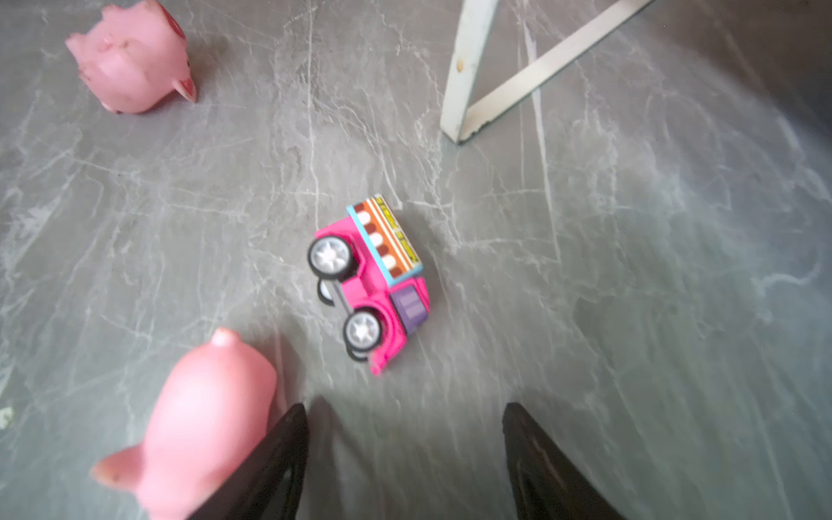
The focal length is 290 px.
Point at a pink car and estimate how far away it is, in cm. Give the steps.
Position in the image: (365, 262)
Edge pixels: (339, 221), (404, 345)
Span in the image = √((404 - 339)² + (345 - 221)²) = 140 px
Physical span ≈ 4.3 cm
Distance from the camera = focal length × physical span / span in the image = 290 × 4.3 / 140 = 8.9 cm
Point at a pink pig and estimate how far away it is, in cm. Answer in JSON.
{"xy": [131, 56], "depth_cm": 11.6}
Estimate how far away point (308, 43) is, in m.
0.157
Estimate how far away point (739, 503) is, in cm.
9.6
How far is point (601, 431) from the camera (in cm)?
10.1
